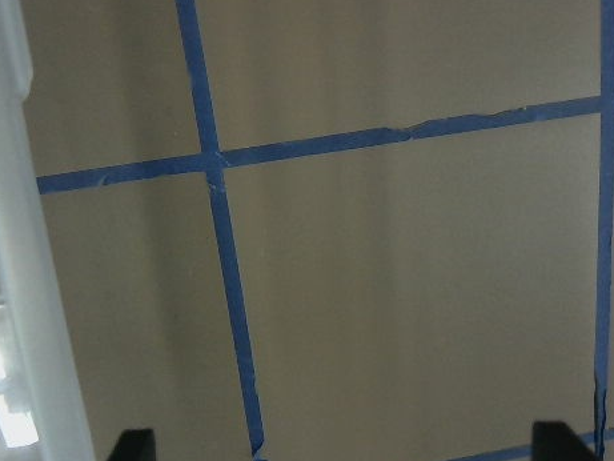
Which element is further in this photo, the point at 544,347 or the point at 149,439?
the point at 544,347

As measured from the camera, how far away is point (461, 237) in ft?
1.271

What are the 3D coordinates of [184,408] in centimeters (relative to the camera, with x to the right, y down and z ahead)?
(-7.8, 11.3, 39.6)

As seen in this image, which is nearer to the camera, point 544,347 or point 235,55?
point 235,55

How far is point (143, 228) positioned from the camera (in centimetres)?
35.6

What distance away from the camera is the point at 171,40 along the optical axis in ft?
1.071

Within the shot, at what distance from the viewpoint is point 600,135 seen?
14.94 inches

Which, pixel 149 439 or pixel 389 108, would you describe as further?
pixel 389 108

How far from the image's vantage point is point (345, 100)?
0.350 metres

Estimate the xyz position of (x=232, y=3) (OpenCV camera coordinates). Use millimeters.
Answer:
(-40, -121, 325)

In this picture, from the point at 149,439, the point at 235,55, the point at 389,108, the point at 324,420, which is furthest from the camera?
the point at 324,420

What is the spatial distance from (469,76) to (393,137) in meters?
0.055

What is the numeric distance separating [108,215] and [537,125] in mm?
257

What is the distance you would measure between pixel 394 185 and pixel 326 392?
0.469 ft

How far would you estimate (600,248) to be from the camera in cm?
40.4

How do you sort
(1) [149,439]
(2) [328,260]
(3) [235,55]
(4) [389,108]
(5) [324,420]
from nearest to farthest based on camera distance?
(1) [149,439], (3) [235,55], (4) [389,108], (2) [328,260], (5) [324,420]

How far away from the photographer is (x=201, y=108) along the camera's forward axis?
0.340 metres

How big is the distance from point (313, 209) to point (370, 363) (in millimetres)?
112

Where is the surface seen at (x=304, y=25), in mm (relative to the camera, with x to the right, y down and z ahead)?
(-1, -111, 334)

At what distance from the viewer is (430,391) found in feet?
1.373

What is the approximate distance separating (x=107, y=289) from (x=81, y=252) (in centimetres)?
2.7

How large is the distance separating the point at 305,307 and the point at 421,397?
10.6 centimetres

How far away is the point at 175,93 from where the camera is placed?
33.5 centimetres
